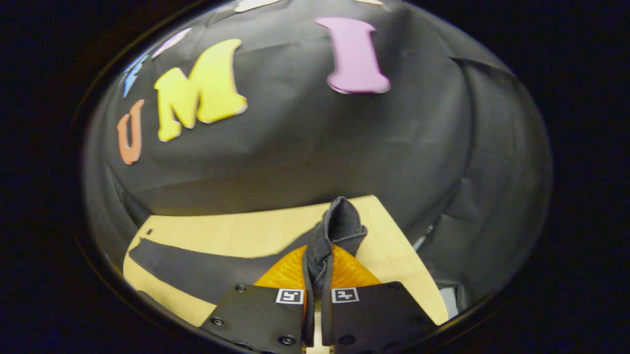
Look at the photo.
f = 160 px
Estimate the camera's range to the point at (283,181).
The range from the camera to the point at (283,181) is 46.3 centimeters.
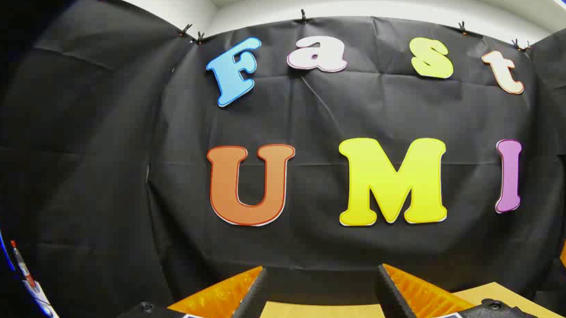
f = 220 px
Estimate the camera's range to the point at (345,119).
The range from the camera to the point at (345,119) is 68.2 centimeters.
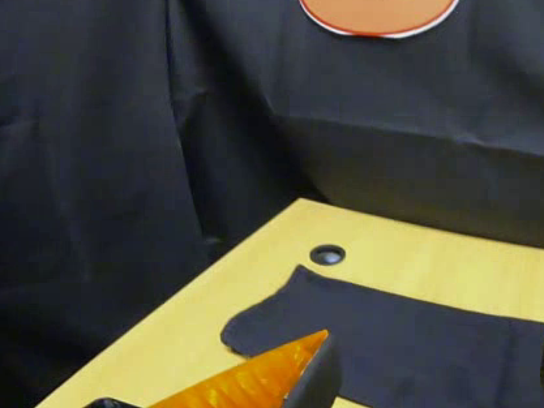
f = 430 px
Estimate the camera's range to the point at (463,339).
The range from the camera to the point at (463,339) is 43.9 centimeters.
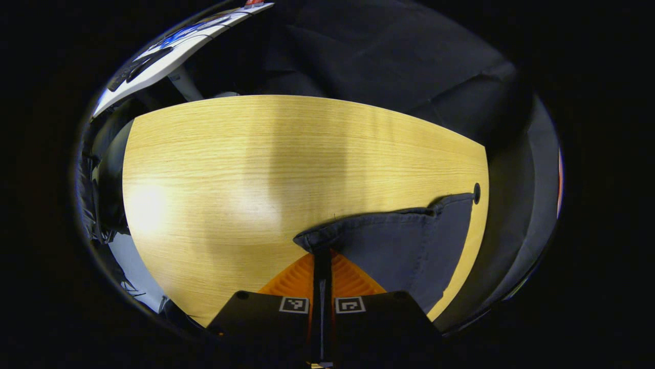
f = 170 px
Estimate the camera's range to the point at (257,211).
The range from the camera to the point at (257,211) is 14.0 centimeters.
